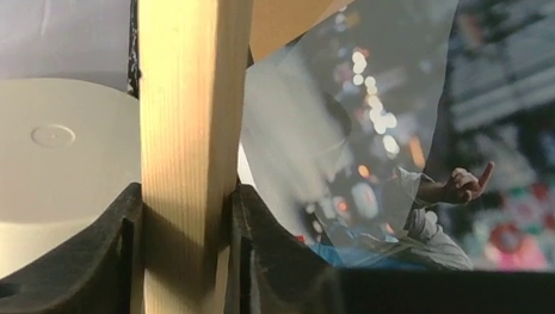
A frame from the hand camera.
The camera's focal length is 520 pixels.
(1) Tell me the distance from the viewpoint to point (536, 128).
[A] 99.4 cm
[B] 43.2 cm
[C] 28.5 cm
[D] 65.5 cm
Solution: [C]
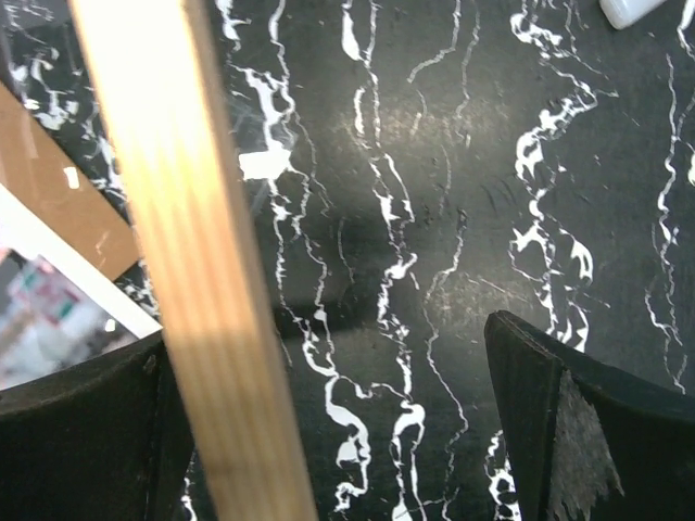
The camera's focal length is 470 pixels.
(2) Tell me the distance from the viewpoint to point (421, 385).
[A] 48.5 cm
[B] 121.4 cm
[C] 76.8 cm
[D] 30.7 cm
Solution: [D]
